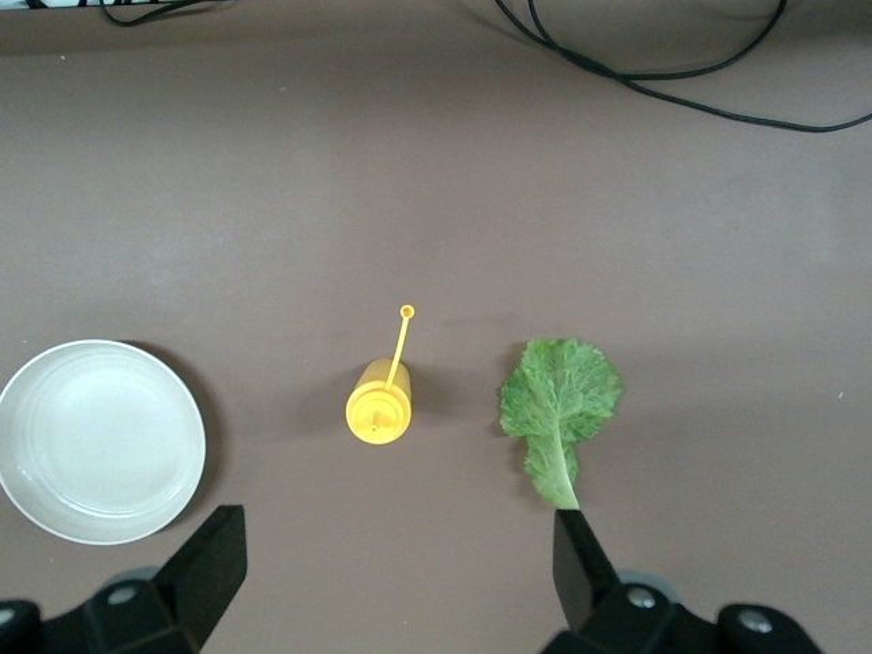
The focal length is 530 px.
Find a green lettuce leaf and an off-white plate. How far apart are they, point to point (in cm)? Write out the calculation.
Green lettuce leaf: at (562, 394), depth ≈ 51.4 cm
Off-white plate: at (101, 425), depth ≈ 51.3 cm
Offset in the image plane ≈ 45.2 cm
Depth offset = 51.4 - 51.3 = 0.1 cm
Total distance = √(offset in the image plane² + depth offset²) = √(45.2² + 0.1²) = 45.2 cm
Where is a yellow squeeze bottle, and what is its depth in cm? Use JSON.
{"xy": [379, 402], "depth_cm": 37.5}
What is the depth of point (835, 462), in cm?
55.2
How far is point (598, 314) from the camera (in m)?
0.530
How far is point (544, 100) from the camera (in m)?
0.511
